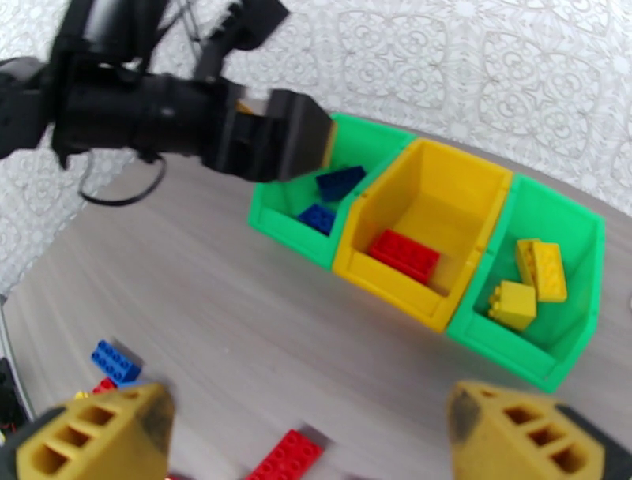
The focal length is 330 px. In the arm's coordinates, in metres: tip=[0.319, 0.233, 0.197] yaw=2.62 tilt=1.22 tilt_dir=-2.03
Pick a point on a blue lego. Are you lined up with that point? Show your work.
Blue lego: pixel (122, 370)
Going straight down, the gripper lands at: (355, 454)
Offset right in the picture: about -0.234 m
Offset up in the picture: about 0.068 m
Picture right, in the arm's axes = (cos(yaw), sin(yaw)) = (cos(2.62), sin(2.62)) = (-0.867, 0.498)
Picture up, in the arm's axes = (-sin(yaw), cos(yaw)) = (-0.498, -0.867)
Move = offset right * picture right + offset up * picture up = -0.234 * (-0.867, 0.498) + 0.068 * (-0.498, -0.867) = (0.169, -0.175) m
Target = tip + move = (0.319, 0.233) + (0.169, -0.175) = (0.488, 0.058) m
Distance to move = sqrt(0.169^2 + (-0.175)^2) = 0.243 m
Lined up (within 0.02 m)? 0.243 >= 0.02, so no
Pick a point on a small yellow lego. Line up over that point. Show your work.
Small yellow lego: pixel (512, 302)
Going straight down, the gripper lands at: (355, 454)
Offset right in the picture: about 0.153 m
Offset up in the picture: about 0.104 m
Picture right, in the arm's axes = (cos(yaw), sin(yaw)) = (cos(2.62), sin(2.62)) = (-0.867, 0.498)
Picture up, in the arm's axes = (-sin(yaw), cos(yaw)) = (-0.498, -0.867)
Move = offset right * picture right + offset up * picture up = 0.153 * (-0.867, 0.498) + 0.104 * (-0.498, -0.867) = (-0.184, -0.014) m
Target = tip + move = (0.319, 0.233) + (-0.184, -0.014) = (0.135, 0.219) m
Distance to move = sqrt((-0.184)^2 + (-0.014)^2) = 0.185 m
Already lined up (within 0.02 m)? 0.185 >= 0.02, so no
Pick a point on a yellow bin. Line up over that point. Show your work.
Yellow bin: pixel (439, 196)
Going straight down, the gripper lands at: (355, 454)
Offset right in the picture: about 0.125 m
Offset up in the picture: about 0.272 m
Picture right, in the arm's axes = (cos(yaw), sin(yaw)) = (cos(2.62), sin(2.62)) = (-0.867, 0.498)
Picture up, in the arm's axes = (-sin(yaw), cos(yaw)) = (-0.498, -0.867)
Move = offset right * picture right + offset up * picture up = 0.125 * (-0.867, 0.498) + 0.272 * (-0.498, -0.867) = (-0.244, -0.174) m
Target = tip + move = (0.319, 0.233) + (-0.244, -0.174) = (0.075, 0.059) m
Distance to move = sqrt((-0.244)^2 + (-0.174)^2) = 0.300 m
Already lined up (within 0.02 m)? 0.300 >= 0.02, so no
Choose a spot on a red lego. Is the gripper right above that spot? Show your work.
Red lego: pixel (393, 249)
Going straight down, the gripper lands at: (355, 454)
Offset right in the picture: about 0.053 m
Offset up in the picture: about 0.187 m
Picture right, in the arm's axes = (cos(yaw), sin(yaw)) = (cos(2.62), sin(2.62)) = (-0.867, 0.498)
Picture up, in the arm's axes = (-sin(yaw), cos(yaw)) = (-0.498, -0.867)
Move = offset right * picture right + offset up * picture up = 0.053 * (-0.867, 0.498) + 0.187 * (-0.498, -0.867) = (-0.139, -0.136) m
Target = tip + move = (0.319, 0.233) + (-0.139, -0.136) = (0.180, 0.097) m
Distance to move = sqrt((-0.139)^2 + (-0.136)^2) = 0.194 m
Lined up (within 0.02 m)? 0.194 >= 0.02, so no
